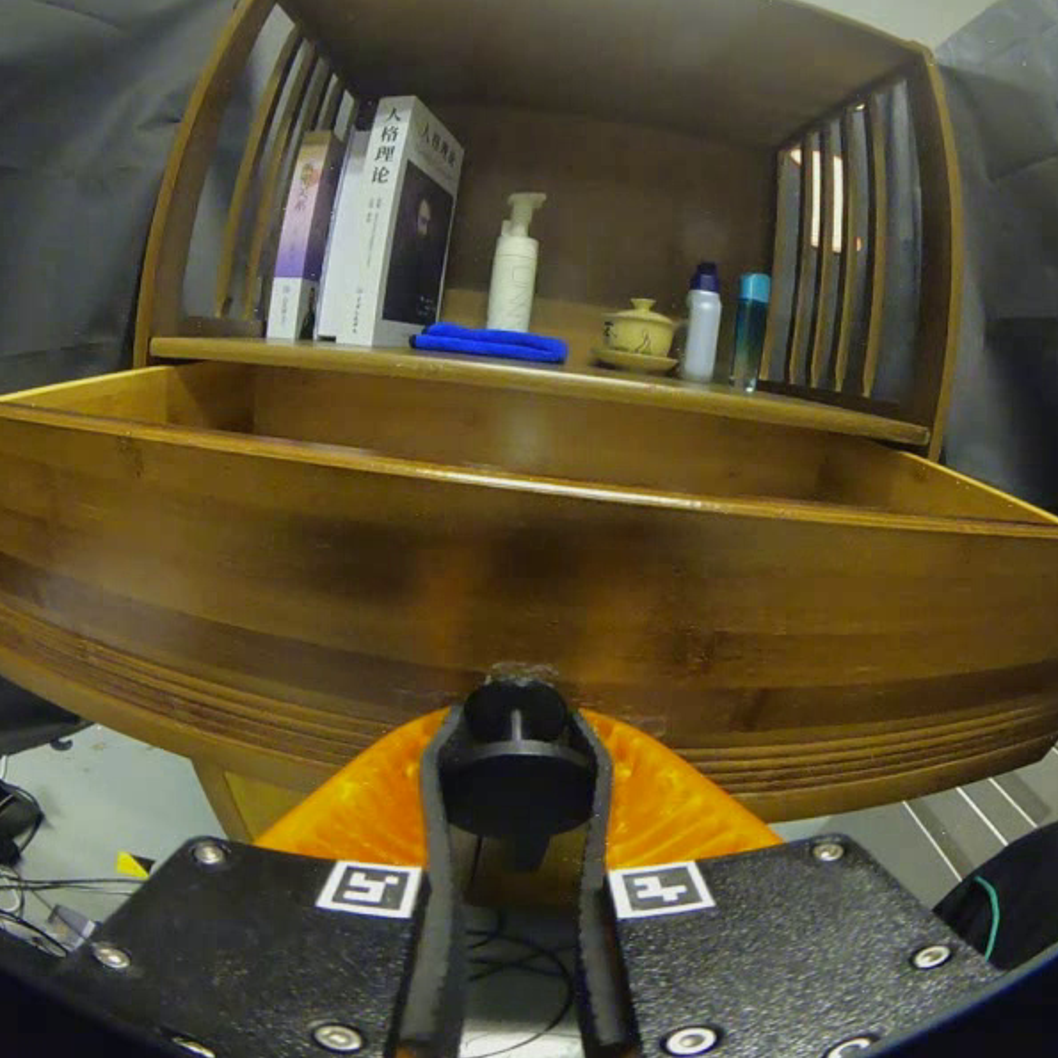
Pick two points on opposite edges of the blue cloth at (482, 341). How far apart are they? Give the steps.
True size ≈ 13.9 cm
Edge pixels: (417, 334), (567, 351)
Size in the image = √((567 − 417)² + (351 − 334)²) = 151 px
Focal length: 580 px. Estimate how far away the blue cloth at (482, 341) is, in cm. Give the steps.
Depth = focal length × true size ÷ size in the image = 580 × 13.9 ÷ 151 = 53.4 cm
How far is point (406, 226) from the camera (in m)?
0.468
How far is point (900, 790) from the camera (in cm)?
15.6
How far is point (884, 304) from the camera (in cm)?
40.2
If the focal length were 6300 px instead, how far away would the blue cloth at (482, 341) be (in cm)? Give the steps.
Depth = focal length × true size ÷ size in the image = 6300 × 13.9 ÷ 151 = 579.9 cm
